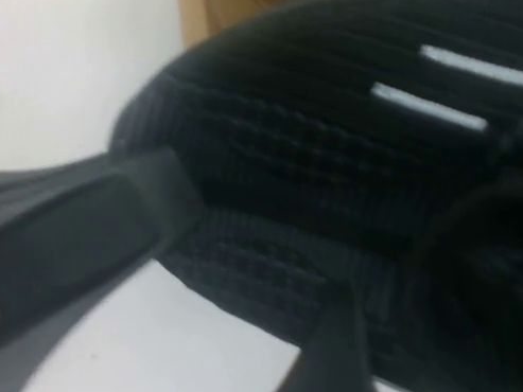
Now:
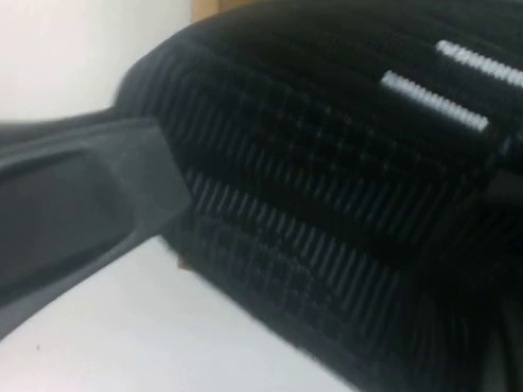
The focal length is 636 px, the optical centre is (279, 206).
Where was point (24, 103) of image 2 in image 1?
[46, 139]
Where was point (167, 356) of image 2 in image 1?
[216, 355]
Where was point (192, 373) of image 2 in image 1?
[242, 368]
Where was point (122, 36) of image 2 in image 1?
[126, 60]
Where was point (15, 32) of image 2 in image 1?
[26, 73]
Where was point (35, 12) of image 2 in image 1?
[42, 51]
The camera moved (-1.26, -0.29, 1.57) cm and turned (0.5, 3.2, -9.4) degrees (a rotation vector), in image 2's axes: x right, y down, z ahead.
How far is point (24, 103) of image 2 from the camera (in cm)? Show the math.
Same point in image 1: (46, 139)
Lens distortion: small
With the camera's turn undone = (46, 139) rotated by (-0.5, -3.2, 9.4) degrees = (19, 102)
Parallax in x = 19 - 24 = -5 px, too small to triangulate
Depth by eye ≈ 64.0 cm
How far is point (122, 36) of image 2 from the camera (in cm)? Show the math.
Same point in image 1: (126, 60)
Lens distortion: small
With the camera's turn undone = (126, 60) rotated by (-0.5, -3.2, 9.4) degrees = (114, 38)
Parallax in x = 114 - 122 = -8 px, too small to triangulate
Depth by eye ≈ 60.4 cm
